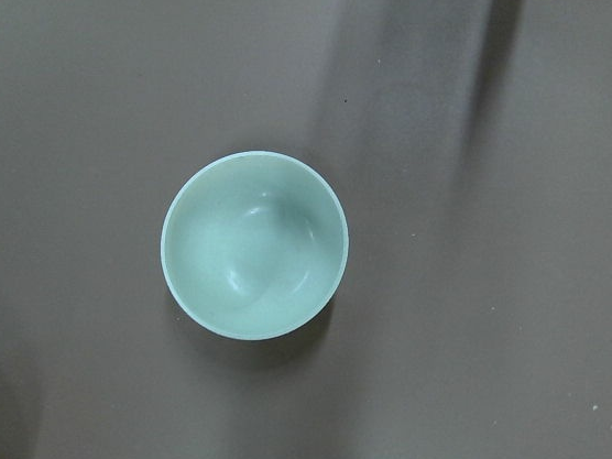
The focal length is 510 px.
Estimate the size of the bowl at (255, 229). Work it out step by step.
Actual size: about 13.5 cm
Edges: (187, 312), (322, 178)
Size in pixels = sqrt((322 - 187)^2 + (312 - 178)^2) = 190 px
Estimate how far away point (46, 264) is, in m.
0.434
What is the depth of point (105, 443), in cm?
40.9
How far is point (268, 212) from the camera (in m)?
0.414
